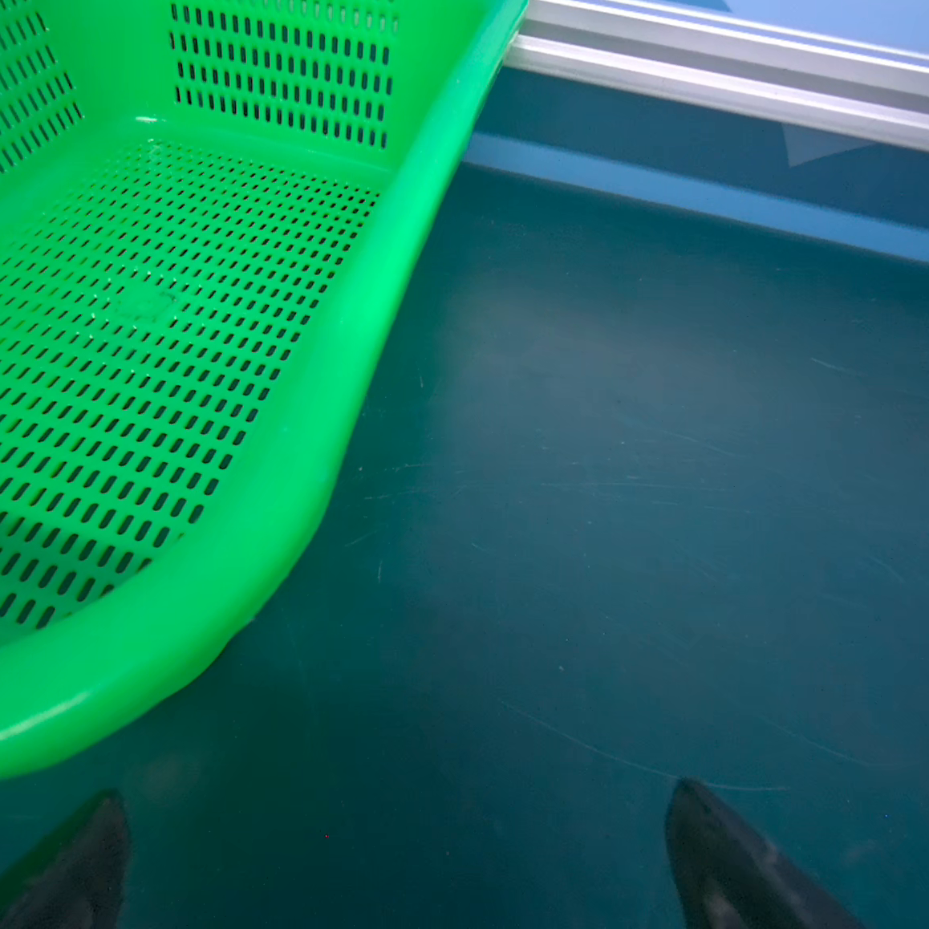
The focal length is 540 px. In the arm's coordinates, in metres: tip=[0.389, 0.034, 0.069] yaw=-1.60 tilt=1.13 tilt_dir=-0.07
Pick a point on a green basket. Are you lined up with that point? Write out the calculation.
Green basket: at (34, 215)
Going straight down, the gripper lands at: (382, 817)
Error right in the image ≈ -0.184 m
Error up in the image ≈ 0.251 m
Image right, in the arm's axes = (cos(yaw), sin(yaw)) = (cos(-1.60), sin(-1.60)) = (-0.029, -1.000)
Image up, in the arm's axes = (-sin(yaw), cos(yaw)) = (1.000, -0.029)
Move = error right * image right + error up * image up = -0.184 * (-0.029, -1.000) + 0.251 * (1.000, -0.029) = (0.256, 0.177) m
New position = tip + move = (0.389, 0.034) + (0.256, 0.177) = (0.645, 0.211) m
Distance to move = sqrt(0.256^2 + 0.177^2) = 0.311 m
Lined up (within 0.02 m)? 0.311 >= 0.02, so no
